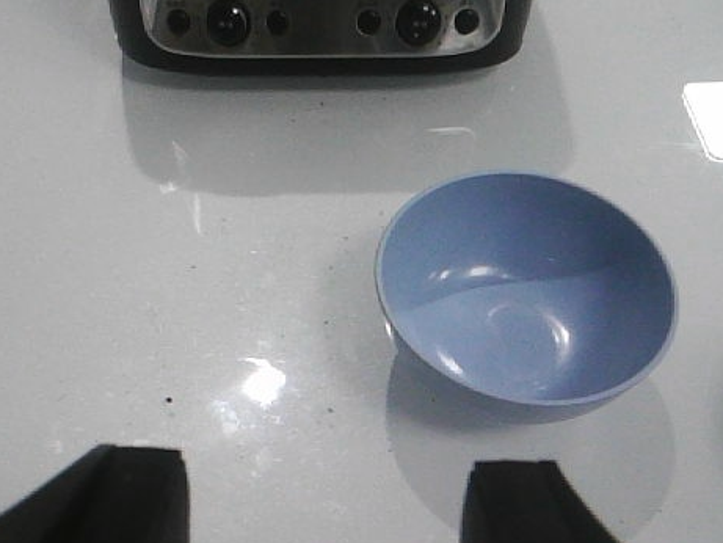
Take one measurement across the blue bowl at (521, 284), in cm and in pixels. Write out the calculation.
Real size ≈ 13.1 cm
Edge pixels: (380, 245), (669, 332)
Size in the image = sqrt((669 - 380)^2 + (332 - 245)^2) = 302 px
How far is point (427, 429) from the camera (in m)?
0.365
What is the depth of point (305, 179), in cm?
46.0
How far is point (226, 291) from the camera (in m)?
0.410
